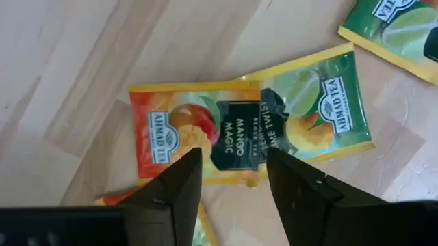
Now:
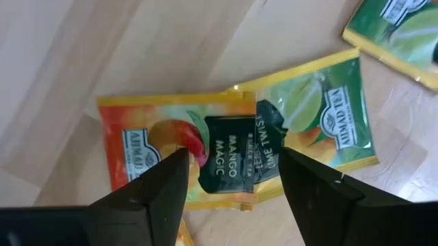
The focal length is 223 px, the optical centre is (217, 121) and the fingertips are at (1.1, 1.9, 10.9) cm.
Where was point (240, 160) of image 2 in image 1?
[247, 141]
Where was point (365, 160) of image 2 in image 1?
[362, 144]
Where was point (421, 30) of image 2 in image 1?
[411, 26]
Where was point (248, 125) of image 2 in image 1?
[254, 109]
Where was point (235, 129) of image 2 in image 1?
[242, 113]
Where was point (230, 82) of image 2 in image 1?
[239, 72]
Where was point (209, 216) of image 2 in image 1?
[220, 191]
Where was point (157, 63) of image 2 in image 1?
[178, 56]
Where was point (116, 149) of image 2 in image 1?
[143, 129]
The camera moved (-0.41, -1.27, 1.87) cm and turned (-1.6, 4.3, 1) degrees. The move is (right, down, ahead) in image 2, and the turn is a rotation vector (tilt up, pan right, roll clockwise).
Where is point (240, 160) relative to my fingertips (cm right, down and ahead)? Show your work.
In image 1: (247, 141)
Lens distortion: small
Without the rotation = (247, 141) rotated by (1.6, -4.3, -1) degrees = (230, 134)
Shift in y = 134 - 160 = -26 px
Pixels from centre = 134 - 121 = 13 px
Depth = (focal length × move down - pixels from centre × move ahead) / shift = (223 × (-1.27) - 13 × 1.87) / (-26) = (-283.21 - 24.31) / (-26) = -307.52 / (-26) = 11.8 cm
Right of the camera = (x - centre x) × depth / focal length = (240 - 217) × 11.8 / 223 = 1.2 cm
Down from the camera = (y - centre y) × depth / focal length = (160 - 121) × 11.8 / 223 = 2.1 cm
Offset = (right, down, depth) - fingertips = (1.2, 2.1, 11.8) - (1.1, 1.9, 10.9) = (0.1, 0.2, 0.9) cm
Is that point where the fingertips would close? maybe
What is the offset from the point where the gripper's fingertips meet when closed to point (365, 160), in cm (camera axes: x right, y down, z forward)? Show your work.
In image 1: (362, 144)
Lens distortion: small
Without the rotation = (362, 144) rotated by (1.6, -4.3, -1) degrees = (339, 135)
Shift in x = 339 - 365 = -26 px
Pixels from centre = 339 - 217 = 122 px
Depth = (focal length × move right - pixels from centre × move ahead) / shift = (223 × (-0.41) - 122 × 1.87) / (-26) = (-91.43 - 228.14) / (-26) = -319.57 / (-26) = 12.3 cm
Right of the camera = (x - centre x) × depth / focal length = (365 - 217) × 12.3 / 223 = 8.2 cm
Down from the camera = (y - centre y) × depth / focal length = (160 - 121) × 12.3 / 223 = 2.2 cm
Offset = (right, down, depth) - fingertips = (8.2, 2.2, 12.3) - (1.1, 1.9, 10.9) = (7.1, 0.3, 1.4) cm
Is that point where the fingertips would close? no
